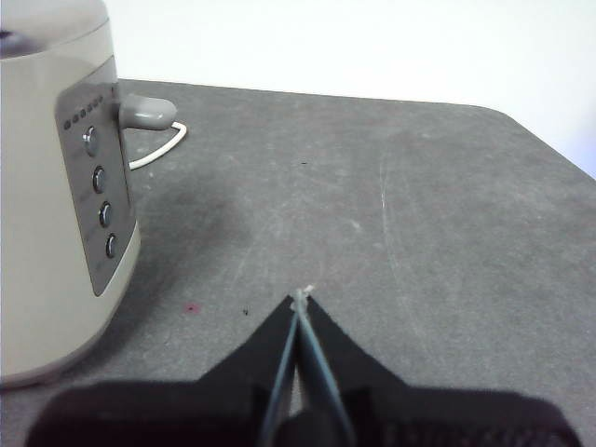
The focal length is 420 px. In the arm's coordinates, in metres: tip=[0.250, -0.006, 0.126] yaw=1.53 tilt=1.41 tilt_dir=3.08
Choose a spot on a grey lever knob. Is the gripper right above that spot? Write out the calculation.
Grey lever knob: pixel (148, 113)
Spot straight below the gripper: below the picture
Error right in the picture ≈ -0.091 m
Error up in the picture ≈ 0.138 m
Picture right, in the arm's axes = (cos(yaw), sin(yaw)) = (cos(1.53), sin(1.53)) = (0.041, 0.999)
Picture up, in the arm's axes = (-sin(yaw), cos(yaw)) = (-0.999, 0.041)
Move = error right · picture right + error up · picture up = -0.091 · (0.041, 0.999) + 0.138 · (-0.999, 0.041) = (-0.142, -0.085) m
Target = tip + move = (0.250, -0.006) + (-0.142, -0.085) = (0.108, -0.091) m
Distance to move = √((-0.142)² + (-0.085)²) = 0.165 m
Lined up (within 0.02 m)? 0.165 ≥ 0.02, so no
